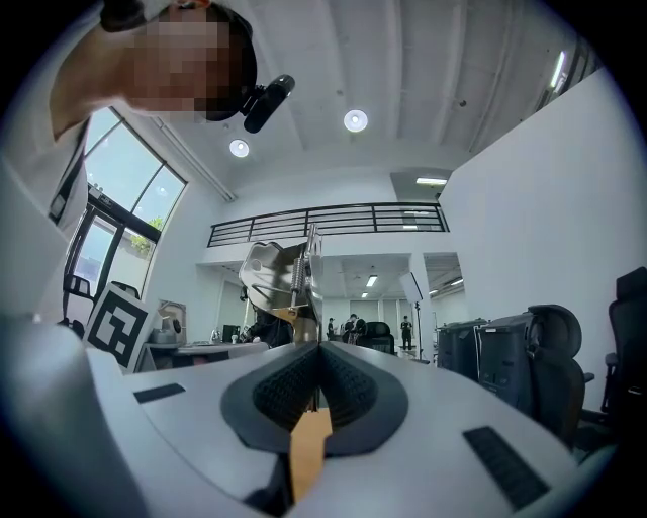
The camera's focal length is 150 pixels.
camera-nearest of pixel [281, 131] and pixel [430, 200] - Pixel [281, 131].
line length pixel [221, 315] to pixel [310, 199] - 4.5 metres.
line length pixel [189, 289] to pixel [212, 263] - 1.0 metres.
pixel [221, 315] vs pixel [189, 289] farther - Pixel [221, 315].
distance between pixel [281, 131] and pixel [430, 200] - 5.6 metres.
pixel [337, 177] z distance from camera - 4.0 metres.
